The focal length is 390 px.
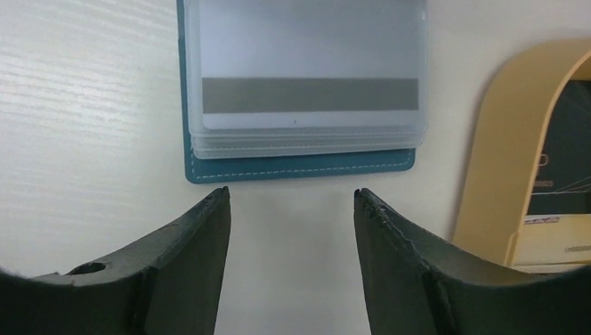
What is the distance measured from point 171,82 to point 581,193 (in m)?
0.20

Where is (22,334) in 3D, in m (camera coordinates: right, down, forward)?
(-0.030, 0.018, 0.042)

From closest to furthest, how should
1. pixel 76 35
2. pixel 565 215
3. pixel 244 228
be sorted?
pixel 76 35 → pixel 244 228 → pixel 565 215

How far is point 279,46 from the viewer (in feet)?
0.45

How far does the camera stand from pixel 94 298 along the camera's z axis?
0.05m

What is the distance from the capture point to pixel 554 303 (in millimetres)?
40

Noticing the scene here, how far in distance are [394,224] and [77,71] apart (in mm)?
125

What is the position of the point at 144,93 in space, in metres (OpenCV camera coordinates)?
(-0.059, -0.029, 0.148)

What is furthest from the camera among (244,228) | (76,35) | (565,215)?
(565,215)

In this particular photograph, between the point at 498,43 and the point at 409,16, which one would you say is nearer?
the point at 409,16

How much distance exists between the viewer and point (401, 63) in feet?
0.49

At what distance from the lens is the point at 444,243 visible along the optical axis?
0.304 ft

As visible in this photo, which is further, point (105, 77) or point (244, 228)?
point (244, 228)

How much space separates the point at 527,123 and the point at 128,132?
15.8cm

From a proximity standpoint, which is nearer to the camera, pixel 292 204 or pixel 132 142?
pixel 132 142

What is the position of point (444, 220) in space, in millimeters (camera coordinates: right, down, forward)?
(77, 27, 199)

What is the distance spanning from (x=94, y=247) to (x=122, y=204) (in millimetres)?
22

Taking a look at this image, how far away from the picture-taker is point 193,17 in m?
0.13

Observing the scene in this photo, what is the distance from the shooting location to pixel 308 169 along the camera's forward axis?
16.5cm

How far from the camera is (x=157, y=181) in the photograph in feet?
0.52

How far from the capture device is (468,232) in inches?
7.18

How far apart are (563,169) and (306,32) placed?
5.60 inches

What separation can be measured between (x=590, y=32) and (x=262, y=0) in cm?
16.9
